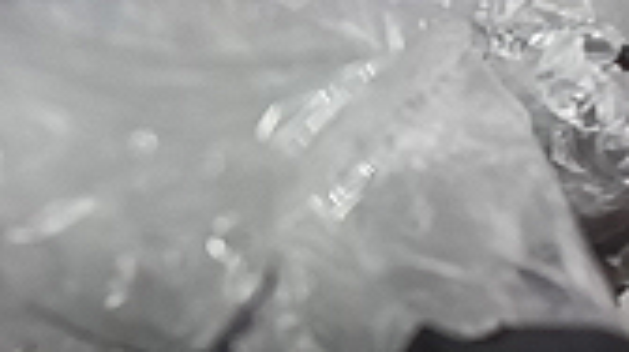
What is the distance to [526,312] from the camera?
137 millimetres

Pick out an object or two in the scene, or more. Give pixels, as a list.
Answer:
- trash bag (432, 189)

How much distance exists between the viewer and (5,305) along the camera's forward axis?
0.413 feet

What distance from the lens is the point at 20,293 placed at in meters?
0.134

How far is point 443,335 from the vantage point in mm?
69

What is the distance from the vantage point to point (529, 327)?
0.064 meters

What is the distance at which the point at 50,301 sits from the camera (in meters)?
0.135
